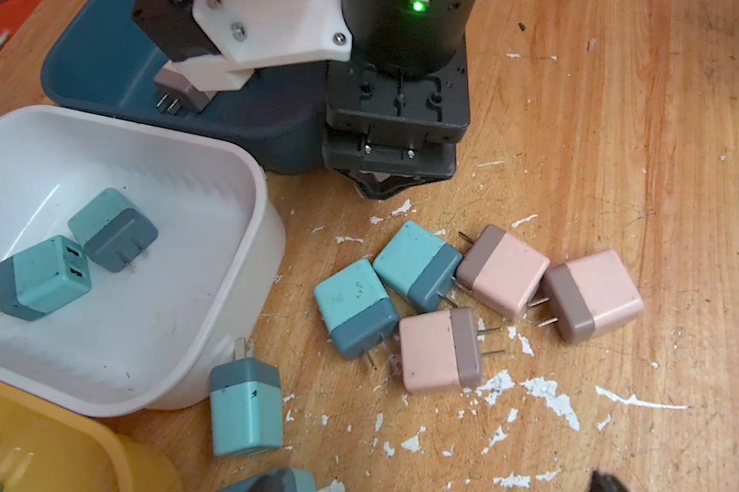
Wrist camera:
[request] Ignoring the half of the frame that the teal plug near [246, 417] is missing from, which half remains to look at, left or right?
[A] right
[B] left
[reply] B
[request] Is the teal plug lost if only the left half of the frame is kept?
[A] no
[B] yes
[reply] A
